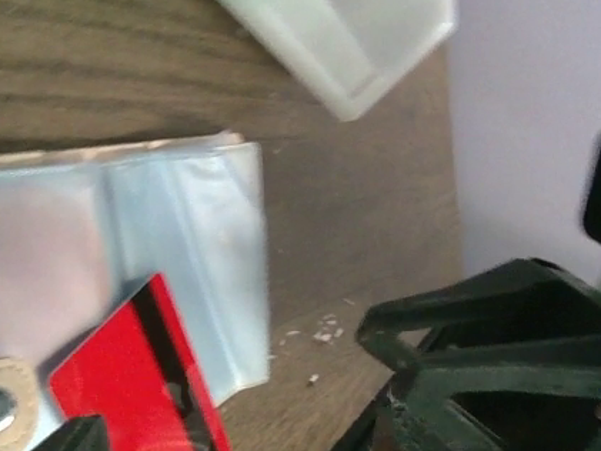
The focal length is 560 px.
1. Someone sees this photo directly on a screen. Which half, right or left, should they look at to find the red card at pixel (133, 374)?
Left
2. If we cropped this photo down to only its left half, would the red card at pixel (133, 374) still be in it?
Yes
